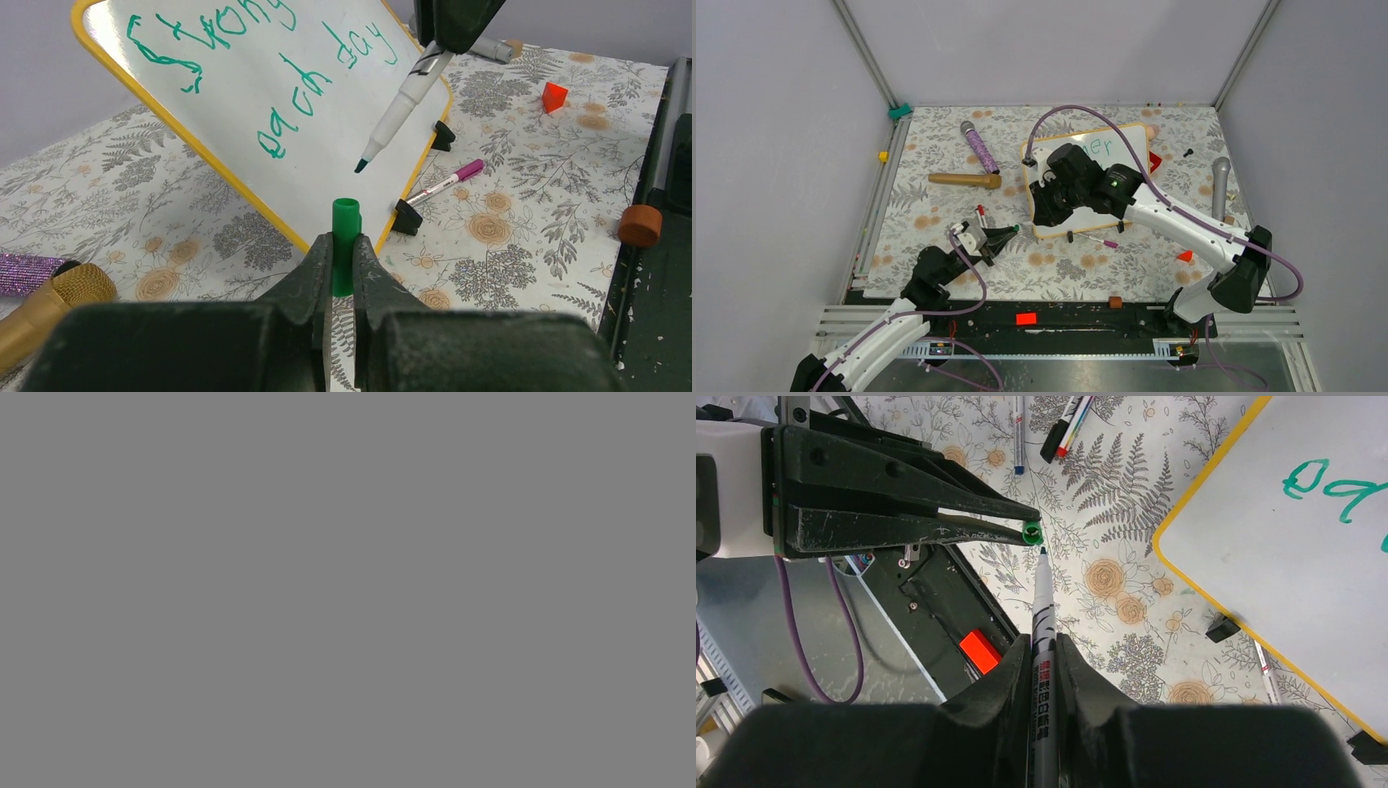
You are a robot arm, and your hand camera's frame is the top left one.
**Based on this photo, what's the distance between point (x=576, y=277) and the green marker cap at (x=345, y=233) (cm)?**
I'd say 26.7 cm.

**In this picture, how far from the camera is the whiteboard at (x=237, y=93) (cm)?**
Its depth is about 27.0 cm.

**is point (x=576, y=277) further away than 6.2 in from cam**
Yes.

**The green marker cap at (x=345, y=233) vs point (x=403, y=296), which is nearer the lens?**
I'd say point (x=403, y=296).

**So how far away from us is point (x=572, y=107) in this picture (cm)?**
Approximately 50.0 cm.

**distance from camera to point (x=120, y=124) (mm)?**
The camera is 555 mm from point (x=120, y=124).

